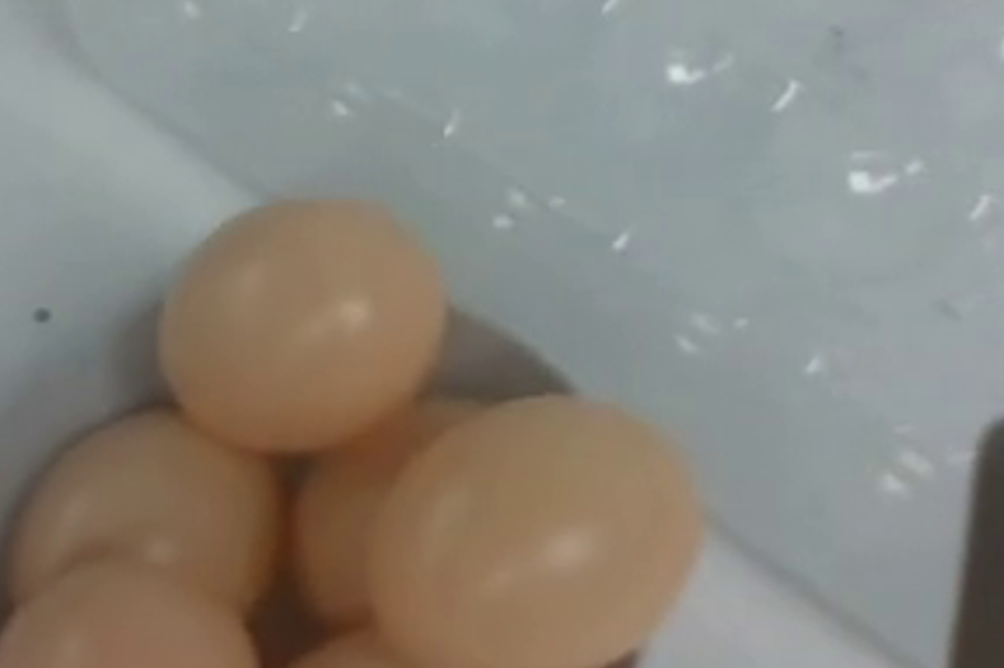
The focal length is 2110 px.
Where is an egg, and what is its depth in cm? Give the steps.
Location: (306, 320)
Edges: (168, 381), (435, 266)
Apparent size = sqrt((435 - 168)^2 + (381 - 266)^2) = 291 px
True size ≈ 4.9 cm
Depth = focal length * true size / apparent size = 2110 * 4.9 / 291 = 35.5 cm
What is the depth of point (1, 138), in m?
0.478
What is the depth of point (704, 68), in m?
0.468
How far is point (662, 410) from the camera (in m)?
0.404
